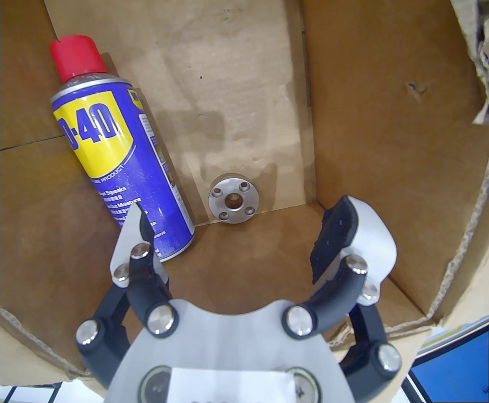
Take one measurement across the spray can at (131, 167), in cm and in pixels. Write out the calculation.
Physical span: about 19.4 cm
Edges: (58, 39), (180, 253)
Span in the image = sqrt((180 - 58)^2 + (253 - 39)^2) = 246 px
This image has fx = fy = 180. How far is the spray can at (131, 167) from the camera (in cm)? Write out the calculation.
Distance from the camera = focal length * physical span / span in the image = 180 * 19.4 / 246 = 14.2 cm
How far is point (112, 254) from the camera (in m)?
0.172
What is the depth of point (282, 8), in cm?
14.5
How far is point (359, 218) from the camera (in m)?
0.077
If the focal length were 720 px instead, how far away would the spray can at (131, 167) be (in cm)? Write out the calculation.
Distance from the camera = focal length * physical span / span in the image = 720 * 19.4 / 246 = 56.8 cm
